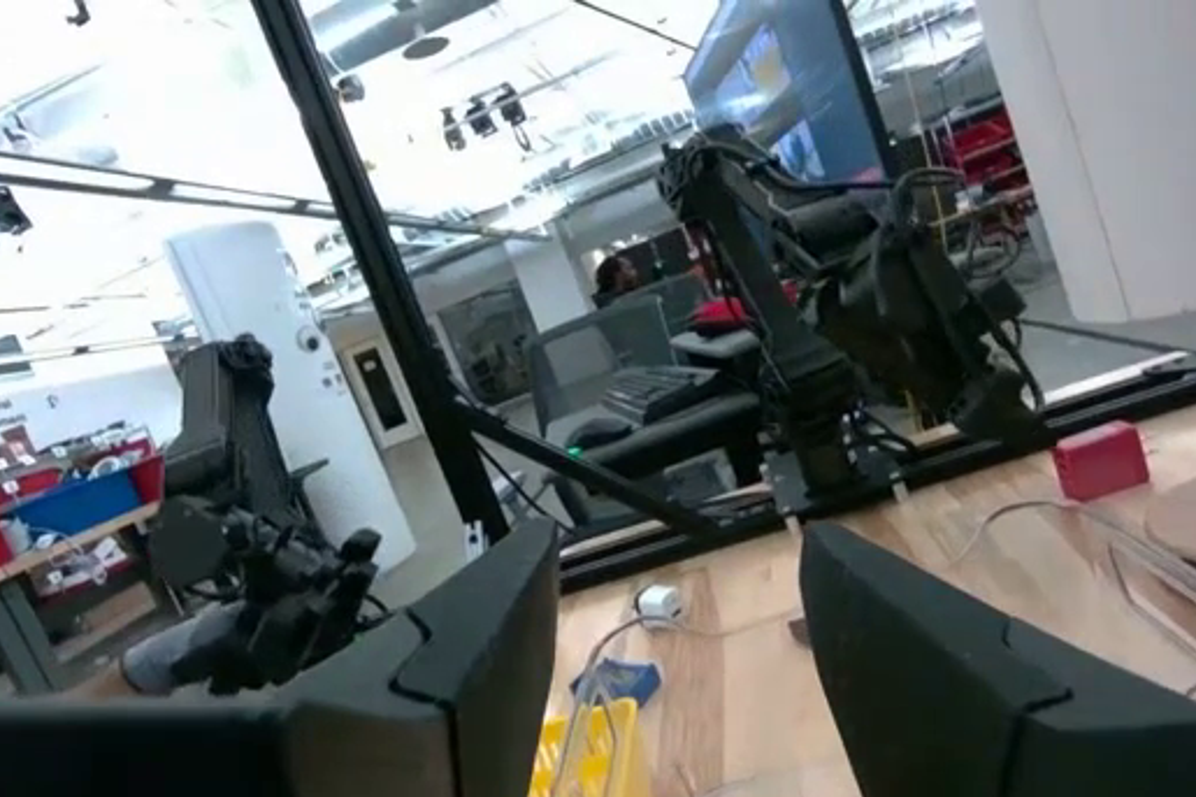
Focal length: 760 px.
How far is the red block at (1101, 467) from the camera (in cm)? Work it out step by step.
Real span ≈ 5.0 cm
Endpoints: (1090, 431), (1109, 491)
Span in the image = sqrt((1109 - 1090)^2 + (491 - 431)^2) = 63 px
Depth = focal length * real span / span in the image = 760 * 5.0 / 63 = 60.3 cm
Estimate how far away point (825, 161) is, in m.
1.172
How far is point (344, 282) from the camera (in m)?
4.824
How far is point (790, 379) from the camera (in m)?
0.733
